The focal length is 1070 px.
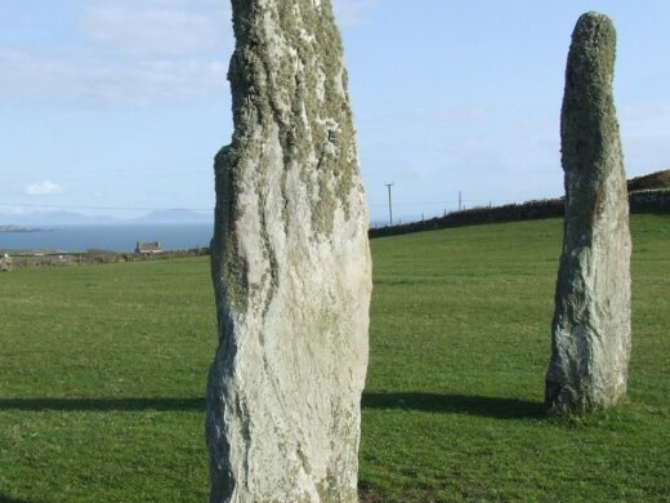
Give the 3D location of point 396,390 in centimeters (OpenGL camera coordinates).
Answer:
(97, -223, -1759)

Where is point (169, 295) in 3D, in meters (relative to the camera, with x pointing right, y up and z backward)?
(-5.69, -1.53, -36.68)

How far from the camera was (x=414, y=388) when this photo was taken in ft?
58.0

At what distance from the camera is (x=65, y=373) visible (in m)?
20.5

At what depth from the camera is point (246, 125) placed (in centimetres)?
875

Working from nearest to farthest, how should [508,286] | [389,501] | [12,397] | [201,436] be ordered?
[389,501], [201,436], [12,397], [508,286]

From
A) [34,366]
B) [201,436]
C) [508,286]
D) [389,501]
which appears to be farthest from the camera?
[508,286]

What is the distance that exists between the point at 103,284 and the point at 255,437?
36852mm

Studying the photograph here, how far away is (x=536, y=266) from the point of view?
4350 cm

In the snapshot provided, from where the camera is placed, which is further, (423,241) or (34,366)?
(423,241)

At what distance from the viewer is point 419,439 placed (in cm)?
1401

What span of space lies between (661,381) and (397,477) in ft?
23.7

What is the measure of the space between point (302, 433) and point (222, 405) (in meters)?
0.74

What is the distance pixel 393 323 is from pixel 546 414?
1158cm

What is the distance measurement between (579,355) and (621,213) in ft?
6.97

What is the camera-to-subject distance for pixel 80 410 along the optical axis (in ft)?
54.2

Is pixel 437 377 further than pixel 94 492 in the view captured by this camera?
Yes

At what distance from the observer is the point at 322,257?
29.6 feet

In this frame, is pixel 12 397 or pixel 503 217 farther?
pixel 503 217

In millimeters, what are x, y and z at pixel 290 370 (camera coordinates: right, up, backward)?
(-369, -971, -8833)

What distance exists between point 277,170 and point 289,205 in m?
0.31

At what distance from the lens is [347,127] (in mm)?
9452

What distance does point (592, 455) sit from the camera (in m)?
13.0
